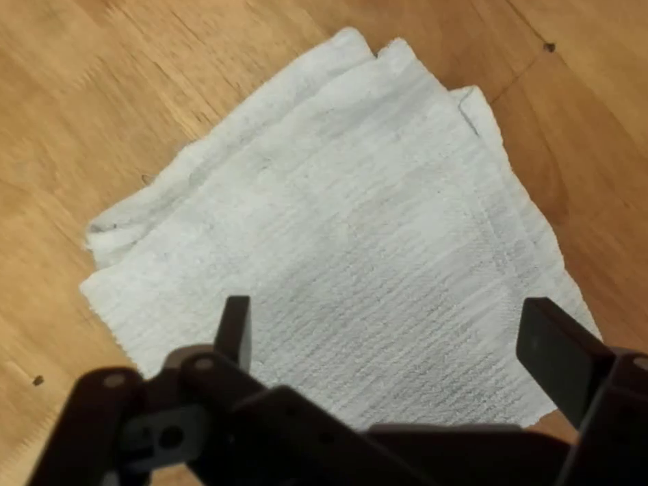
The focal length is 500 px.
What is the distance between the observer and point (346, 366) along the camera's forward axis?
0.813ft

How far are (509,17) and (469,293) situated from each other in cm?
13.9

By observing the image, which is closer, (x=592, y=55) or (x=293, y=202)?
(x=293, y=202)

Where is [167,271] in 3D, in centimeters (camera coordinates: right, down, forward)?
(-7.7, 1.4, 24.1)

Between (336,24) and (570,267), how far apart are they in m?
0.173

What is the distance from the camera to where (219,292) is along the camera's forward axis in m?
0.244

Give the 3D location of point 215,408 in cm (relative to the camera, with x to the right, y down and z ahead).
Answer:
(-2.1, 3.2, 9.7)

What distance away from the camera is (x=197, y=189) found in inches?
9.55

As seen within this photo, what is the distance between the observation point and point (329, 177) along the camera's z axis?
0.796 ft

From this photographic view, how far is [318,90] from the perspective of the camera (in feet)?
0.815

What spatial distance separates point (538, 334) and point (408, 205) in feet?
0.353

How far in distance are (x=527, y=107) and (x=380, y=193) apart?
9.1 centimetres

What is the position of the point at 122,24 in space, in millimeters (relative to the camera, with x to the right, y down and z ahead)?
(-98, -107, 239)

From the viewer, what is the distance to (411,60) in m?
0.246

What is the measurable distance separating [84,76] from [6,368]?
0.508 ft

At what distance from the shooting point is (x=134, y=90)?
24.3cm

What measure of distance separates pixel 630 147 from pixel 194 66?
22.5 centimetres

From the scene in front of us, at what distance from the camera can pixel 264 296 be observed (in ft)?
0.803

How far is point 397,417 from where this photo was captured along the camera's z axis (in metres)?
0.253
